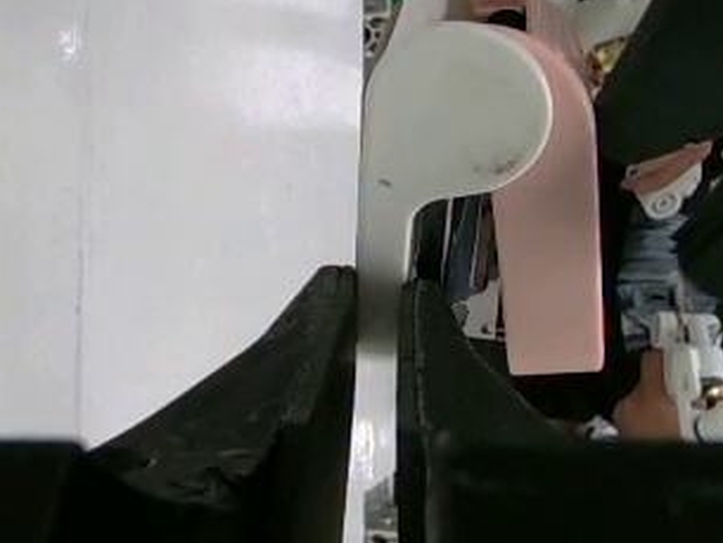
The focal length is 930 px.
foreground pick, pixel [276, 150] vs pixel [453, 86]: pixel [453, 86]
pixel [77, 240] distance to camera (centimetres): 40.7
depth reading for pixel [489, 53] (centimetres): 12.2
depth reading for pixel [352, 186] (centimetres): 72.8
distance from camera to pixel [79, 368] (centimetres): 41.2
